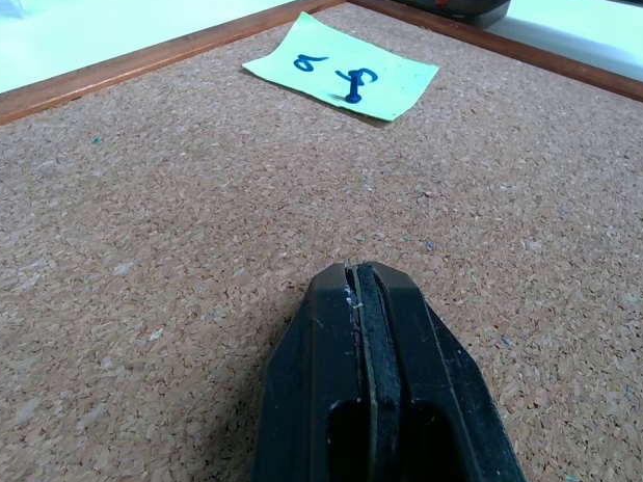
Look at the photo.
Compute the depth of the green note located at (344, 76) in camera coordinates. Give it in meters. Answer in JSON.
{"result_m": 0.194}
Could you estimate how much farther the surface at (205, 62) is from the camera than the surface at (486, 248), in meters? Answer in JSON.
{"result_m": 0.071}
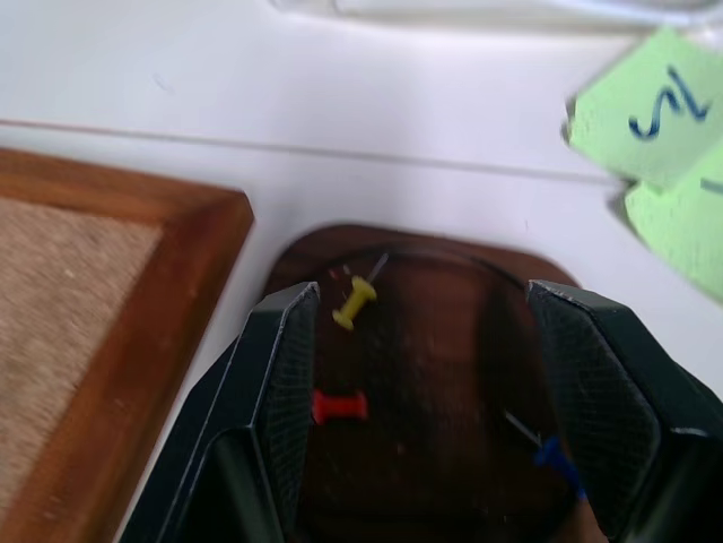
Compute the depth of the yellow pushpin located at (354, 302) in camera coordinates. Give it in meters. Answer in JSON.
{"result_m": 0.126}
Could you estimate how much farther the surface at (647, 151) is from the camera than the red pushpin located at (338, 405), in meters? Answer in JSON.
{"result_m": 0.058}
